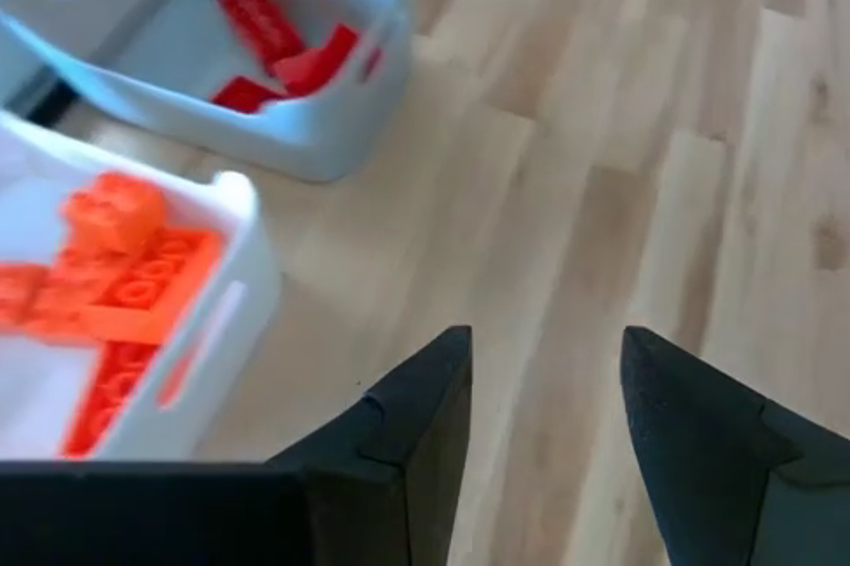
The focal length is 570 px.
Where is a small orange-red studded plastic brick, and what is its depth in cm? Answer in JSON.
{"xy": [134, 312], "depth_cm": 24.3}
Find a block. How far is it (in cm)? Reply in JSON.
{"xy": [114, 211], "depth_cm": 26.1}
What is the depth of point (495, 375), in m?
0.290
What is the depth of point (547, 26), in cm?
40.3
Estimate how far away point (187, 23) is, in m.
0.375
